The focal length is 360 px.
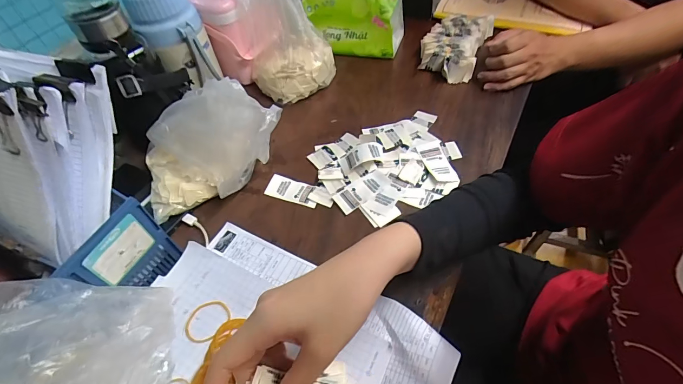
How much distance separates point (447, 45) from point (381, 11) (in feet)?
0.429

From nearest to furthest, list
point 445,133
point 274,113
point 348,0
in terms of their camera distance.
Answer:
point 274,113 → point 445,133 → point 348,0

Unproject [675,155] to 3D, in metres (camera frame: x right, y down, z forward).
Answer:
(0.219, -0.024, 0.235)

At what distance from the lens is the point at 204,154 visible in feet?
1.499

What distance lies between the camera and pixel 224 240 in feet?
1.393

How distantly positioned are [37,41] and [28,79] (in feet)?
0.795

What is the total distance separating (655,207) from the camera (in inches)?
9.78

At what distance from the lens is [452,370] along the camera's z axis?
300mm

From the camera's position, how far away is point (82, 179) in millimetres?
331

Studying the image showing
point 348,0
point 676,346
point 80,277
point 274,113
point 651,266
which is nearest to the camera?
point 676,346

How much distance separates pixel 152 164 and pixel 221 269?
210 millimetres

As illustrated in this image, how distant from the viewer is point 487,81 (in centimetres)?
58.3

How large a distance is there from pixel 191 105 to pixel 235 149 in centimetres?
8.2

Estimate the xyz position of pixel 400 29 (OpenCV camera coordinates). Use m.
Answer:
(0.113, -0.312, 0.684)

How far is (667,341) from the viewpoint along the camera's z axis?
0.712ft

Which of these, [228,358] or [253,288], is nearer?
[228,358]

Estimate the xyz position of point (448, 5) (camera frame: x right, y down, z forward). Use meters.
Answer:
(0.228, -0.397, 0.758)

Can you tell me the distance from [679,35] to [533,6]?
0.251 m

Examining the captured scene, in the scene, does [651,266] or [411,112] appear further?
[411,112]

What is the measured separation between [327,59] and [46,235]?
471mm

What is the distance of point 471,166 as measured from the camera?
0.499 meters

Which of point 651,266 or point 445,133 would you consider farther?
point 445,133

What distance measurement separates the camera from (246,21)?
58.2 cm
